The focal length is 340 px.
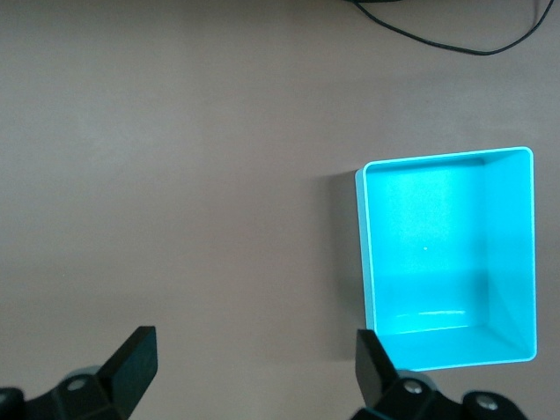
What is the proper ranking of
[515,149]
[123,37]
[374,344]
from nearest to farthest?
[374,344], [515,149], [123,37]

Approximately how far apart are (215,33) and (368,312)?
0.522m

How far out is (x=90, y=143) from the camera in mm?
576

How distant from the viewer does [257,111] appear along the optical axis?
22.34 inches

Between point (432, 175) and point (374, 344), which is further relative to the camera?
point (432, 175)

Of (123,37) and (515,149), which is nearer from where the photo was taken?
(515,149)

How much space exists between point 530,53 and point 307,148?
39.7cm

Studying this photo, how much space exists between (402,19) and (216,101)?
333 millimetres

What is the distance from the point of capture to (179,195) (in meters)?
0.584

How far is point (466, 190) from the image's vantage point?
0.577 meters

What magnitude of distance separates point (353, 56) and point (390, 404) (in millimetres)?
561

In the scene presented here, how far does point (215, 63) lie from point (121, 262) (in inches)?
14.86

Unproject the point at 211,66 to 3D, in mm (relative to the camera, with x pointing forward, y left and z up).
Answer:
(561, 112, 237)

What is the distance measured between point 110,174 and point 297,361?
465mm

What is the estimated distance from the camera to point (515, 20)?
54.8 cm

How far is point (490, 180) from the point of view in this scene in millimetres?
566

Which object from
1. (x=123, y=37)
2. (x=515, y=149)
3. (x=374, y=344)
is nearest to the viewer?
(x=374, y=344)

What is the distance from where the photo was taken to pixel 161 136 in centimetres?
57.3

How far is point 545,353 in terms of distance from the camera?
607 millimetres

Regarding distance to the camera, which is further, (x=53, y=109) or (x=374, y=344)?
(x=53, y=109)

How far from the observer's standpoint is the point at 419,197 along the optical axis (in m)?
0.579

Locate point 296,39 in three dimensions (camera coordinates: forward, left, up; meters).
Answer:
(0.555, -0.027, 0.279)

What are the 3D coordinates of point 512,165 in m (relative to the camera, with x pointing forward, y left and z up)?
(0.509, -0.353, 0.068)
